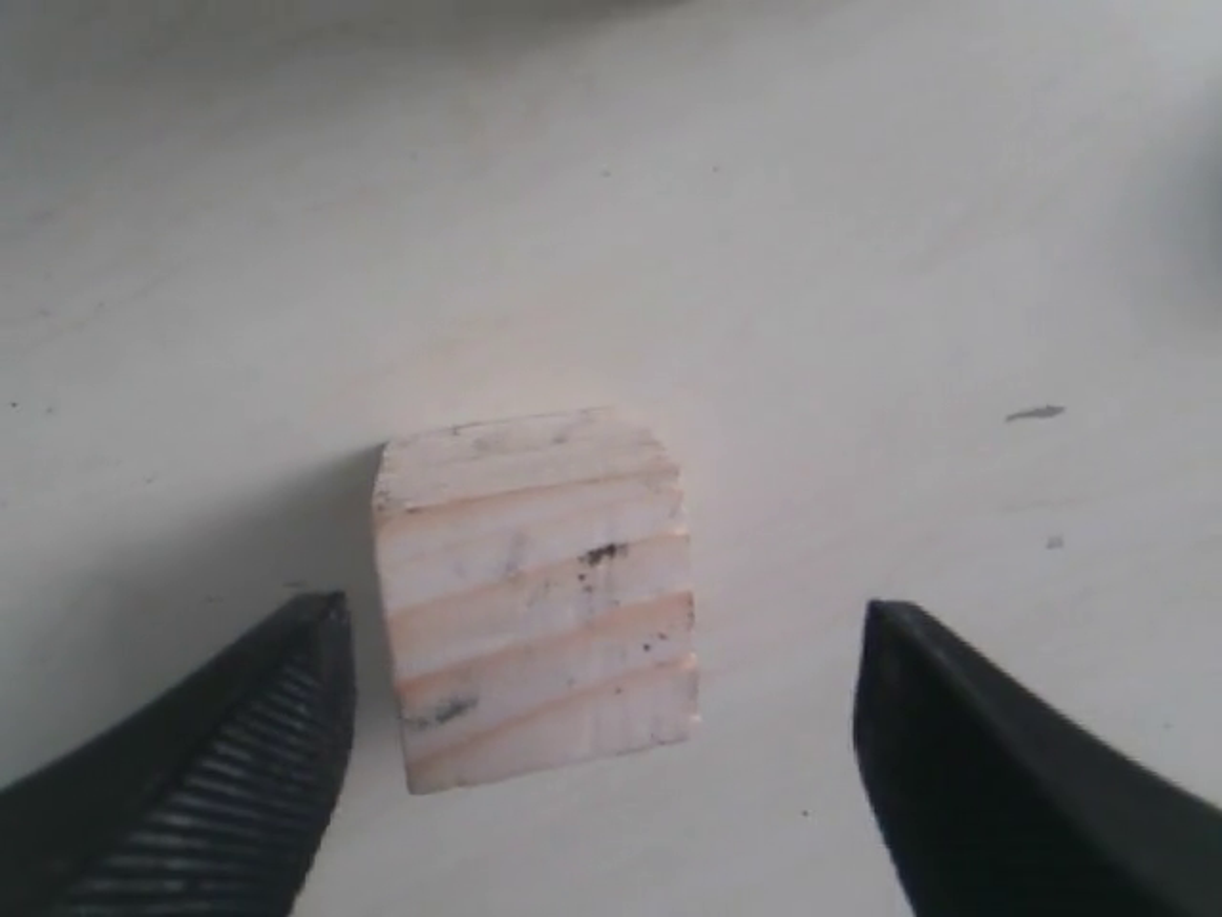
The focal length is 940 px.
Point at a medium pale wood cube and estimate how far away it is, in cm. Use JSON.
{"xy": [531, 535], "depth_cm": 14.6}
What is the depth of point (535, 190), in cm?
18.2
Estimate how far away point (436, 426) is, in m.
0.189
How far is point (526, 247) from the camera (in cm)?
18.4
